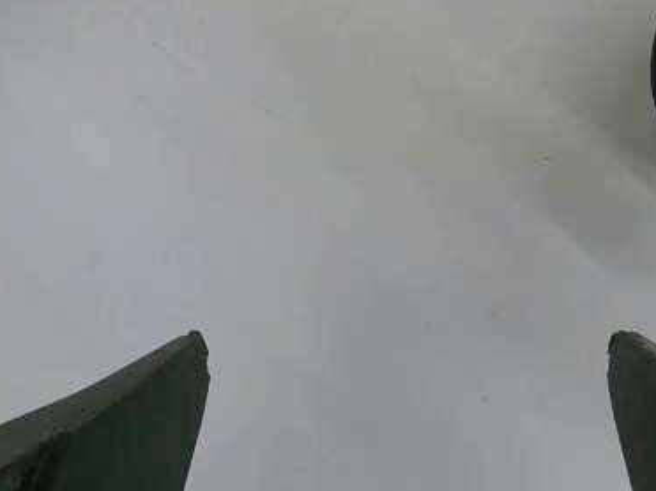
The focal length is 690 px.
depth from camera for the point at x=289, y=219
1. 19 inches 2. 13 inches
2

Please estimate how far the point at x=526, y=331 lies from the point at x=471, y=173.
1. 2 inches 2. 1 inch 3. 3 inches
3

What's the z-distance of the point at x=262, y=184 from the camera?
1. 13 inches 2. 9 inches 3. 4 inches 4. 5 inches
1

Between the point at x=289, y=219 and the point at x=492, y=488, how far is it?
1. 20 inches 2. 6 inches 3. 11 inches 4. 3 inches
2

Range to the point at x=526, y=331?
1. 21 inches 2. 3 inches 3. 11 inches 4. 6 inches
3

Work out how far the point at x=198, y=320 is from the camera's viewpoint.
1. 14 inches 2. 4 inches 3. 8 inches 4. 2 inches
1

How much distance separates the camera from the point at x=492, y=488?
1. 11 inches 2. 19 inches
1

